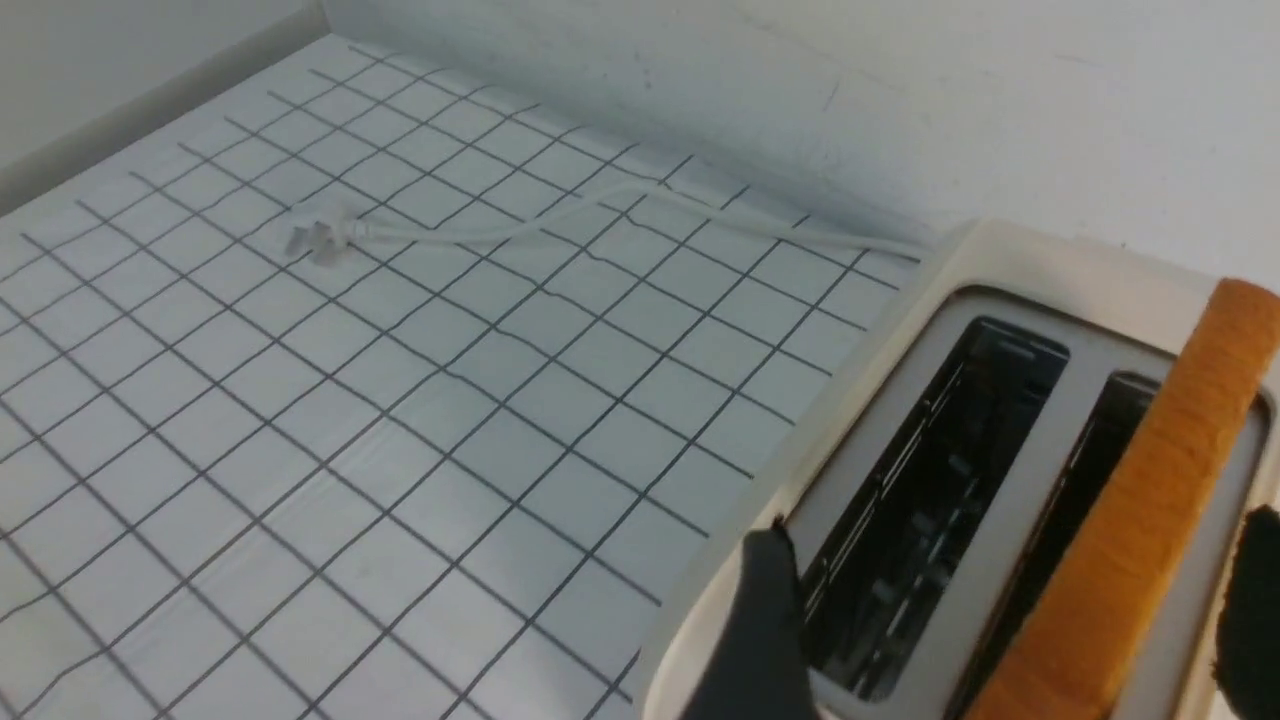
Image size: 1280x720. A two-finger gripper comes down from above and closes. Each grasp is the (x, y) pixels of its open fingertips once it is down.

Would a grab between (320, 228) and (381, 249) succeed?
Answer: No

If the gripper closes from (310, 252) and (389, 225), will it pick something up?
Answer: No

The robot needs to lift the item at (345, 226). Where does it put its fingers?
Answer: [[326, 263], [371, 212]]

